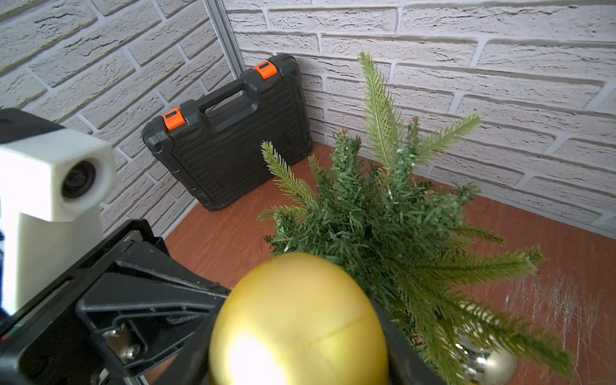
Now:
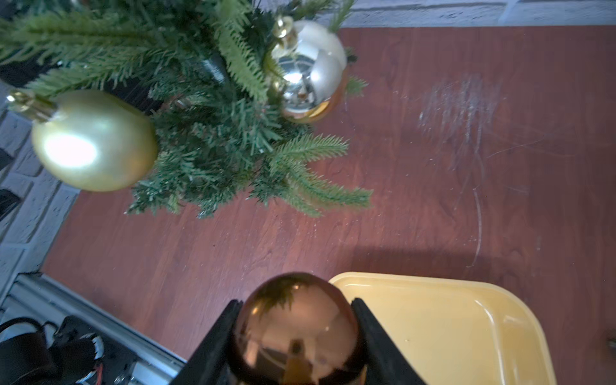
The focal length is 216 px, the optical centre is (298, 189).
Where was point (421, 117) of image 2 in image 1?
[507, 301]
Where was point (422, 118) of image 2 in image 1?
[508, 302]
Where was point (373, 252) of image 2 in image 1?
out of view
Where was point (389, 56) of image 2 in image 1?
[472, 222]
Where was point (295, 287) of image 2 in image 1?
moved
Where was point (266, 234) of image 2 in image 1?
hidden
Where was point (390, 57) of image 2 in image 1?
[474, 223]
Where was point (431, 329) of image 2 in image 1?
out of view
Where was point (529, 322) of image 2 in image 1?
out of view
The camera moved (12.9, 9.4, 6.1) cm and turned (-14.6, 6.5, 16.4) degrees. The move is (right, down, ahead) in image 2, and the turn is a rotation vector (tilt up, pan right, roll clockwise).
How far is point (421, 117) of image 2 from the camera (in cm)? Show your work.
Same point in image 1: (507, 301)
Lens distortion: small, but non-square pixels can throw off triangulation
Depth ≈ 39.3 cm
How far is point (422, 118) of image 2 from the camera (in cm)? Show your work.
Same point in image 1: (508, 302)
Lens distortion: small, but non-square pixels can throw off triangulation
Depth ≈ 39.2 cm
